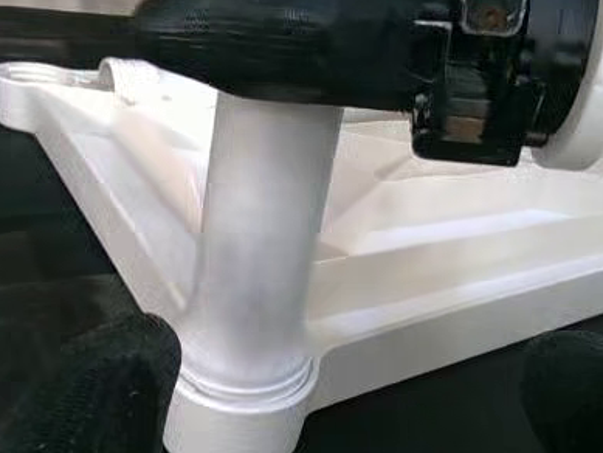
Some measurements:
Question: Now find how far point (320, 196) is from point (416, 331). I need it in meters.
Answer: 0.091 m

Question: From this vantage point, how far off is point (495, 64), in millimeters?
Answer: 124 mm

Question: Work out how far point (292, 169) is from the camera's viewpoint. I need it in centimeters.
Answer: 15.4 cm

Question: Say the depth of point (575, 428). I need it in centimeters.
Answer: 8.3 cm

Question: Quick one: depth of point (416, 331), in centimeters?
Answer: 23.2 cm

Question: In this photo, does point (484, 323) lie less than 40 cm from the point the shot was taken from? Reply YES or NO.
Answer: YES

